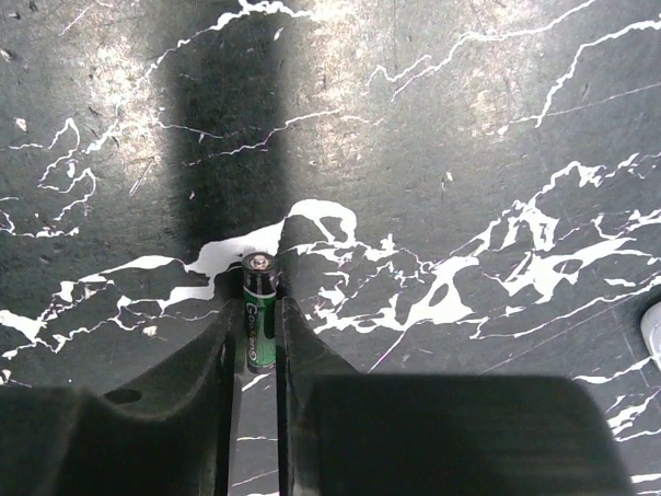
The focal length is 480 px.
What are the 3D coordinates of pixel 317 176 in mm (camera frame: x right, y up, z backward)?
(-4, 19, -129)

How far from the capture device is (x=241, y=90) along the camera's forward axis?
0.371 feet

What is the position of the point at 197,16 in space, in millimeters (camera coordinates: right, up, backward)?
(-30, 51, -103)

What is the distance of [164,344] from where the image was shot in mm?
153

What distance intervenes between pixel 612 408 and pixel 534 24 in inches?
6.67

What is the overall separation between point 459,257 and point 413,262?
15mm

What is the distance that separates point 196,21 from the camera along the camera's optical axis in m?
0.103

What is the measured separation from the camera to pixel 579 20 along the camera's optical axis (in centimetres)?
11.9

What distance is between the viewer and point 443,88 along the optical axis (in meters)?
0.122

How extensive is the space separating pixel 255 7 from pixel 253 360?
0.105m

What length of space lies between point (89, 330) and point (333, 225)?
0.084 m

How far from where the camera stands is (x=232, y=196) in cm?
12.8

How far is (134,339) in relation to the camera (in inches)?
5.89

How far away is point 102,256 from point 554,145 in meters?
0.131

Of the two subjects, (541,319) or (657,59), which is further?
(541,319)

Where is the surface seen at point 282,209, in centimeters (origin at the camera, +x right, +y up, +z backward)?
(-1.4, 1.1, -13.3)

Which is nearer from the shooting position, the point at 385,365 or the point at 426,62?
the point at 426,62

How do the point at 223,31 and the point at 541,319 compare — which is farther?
the point at 541,319

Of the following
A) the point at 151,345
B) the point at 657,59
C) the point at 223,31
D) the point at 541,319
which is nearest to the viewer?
the point at 223,31

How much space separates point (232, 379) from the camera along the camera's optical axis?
115 mm

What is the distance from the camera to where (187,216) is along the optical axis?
129mm

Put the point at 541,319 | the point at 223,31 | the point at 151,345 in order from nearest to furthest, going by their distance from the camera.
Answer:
the point at 223,31, the point at 151,345, the point at 541,319

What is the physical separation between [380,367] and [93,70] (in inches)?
5.18
